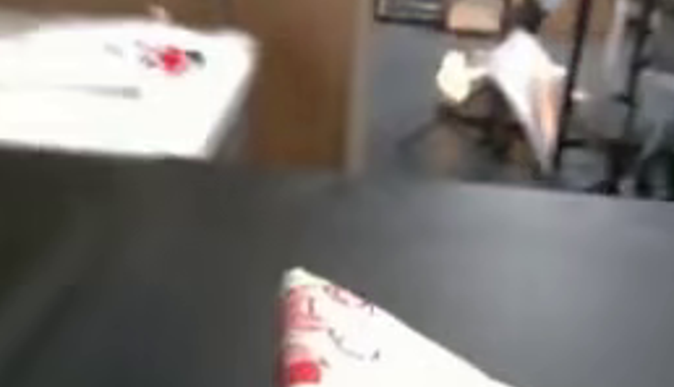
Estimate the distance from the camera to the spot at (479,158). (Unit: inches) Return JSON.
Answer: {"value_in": 134.0}
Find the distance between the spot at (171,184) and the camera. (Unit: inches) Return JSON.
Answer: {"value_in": 22.2}
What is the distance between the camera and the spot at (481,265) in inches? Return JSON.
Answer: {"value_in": 19.1}
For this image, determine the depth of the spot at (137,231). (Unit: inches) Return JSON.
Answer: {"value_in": 19.1}
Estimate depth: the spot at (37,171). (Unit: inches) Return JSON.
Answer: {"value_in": 22.3}
